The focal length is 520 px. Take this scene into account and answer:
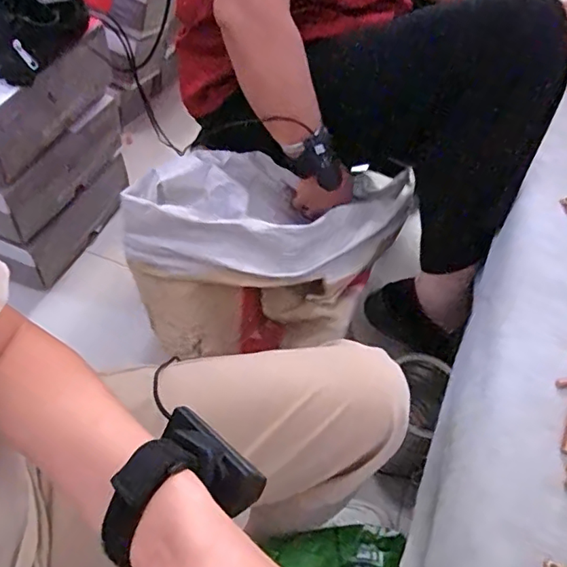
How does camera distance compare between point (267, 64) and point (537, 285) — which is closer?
point (537, 285)

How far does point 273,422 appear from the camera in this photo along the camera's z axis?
44.5 cm

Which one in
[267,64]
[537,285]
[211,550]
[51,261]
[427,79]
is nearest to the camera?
[211,550]

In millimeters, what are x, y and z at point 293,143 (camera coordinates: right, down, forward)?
(13, -181, 669)

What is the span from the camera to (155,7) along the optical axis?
103.6 cm

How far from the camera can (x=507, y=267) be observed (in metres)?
0.591

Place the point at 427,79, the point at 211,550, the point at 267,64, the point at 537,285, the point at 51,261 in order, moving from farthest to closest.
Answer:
1. the point at 51,261
2. the point at 427,79
3. the point at 267,64
4. the point at 537,285
5. the point at 211,550

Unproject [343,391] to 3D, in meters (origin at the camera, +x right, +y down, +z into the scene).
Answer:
(0.051, 0.091, 0.449)

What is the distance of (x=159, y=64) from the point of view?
1.223m

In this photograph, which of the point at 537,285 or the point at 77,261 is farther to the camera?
the point at 77,261

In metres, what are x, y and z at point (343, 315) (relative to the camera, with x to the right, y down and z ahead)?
(0.083, 0.044, 0.740)

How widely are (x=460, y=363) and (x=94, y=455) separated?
1.211ft

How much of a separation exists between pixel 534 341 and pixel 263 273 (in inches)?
13.10

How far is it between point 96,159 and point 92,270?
217 mm

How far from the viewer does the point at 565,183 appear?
647 millimetres

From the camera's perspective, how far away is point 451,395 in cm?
52.0

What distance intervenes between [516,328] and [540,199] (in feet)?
0.637

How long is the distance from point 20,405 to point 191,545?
0.152m

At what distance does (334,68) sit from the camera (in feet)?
2.565

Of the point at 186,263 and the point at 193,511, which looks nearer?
the point at 193,511

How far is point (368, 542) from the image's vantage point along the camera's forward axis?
0.558 meters

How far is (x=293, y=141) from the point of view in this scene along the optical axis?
667 millimetres

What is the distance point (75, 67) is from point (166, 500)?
781 mm
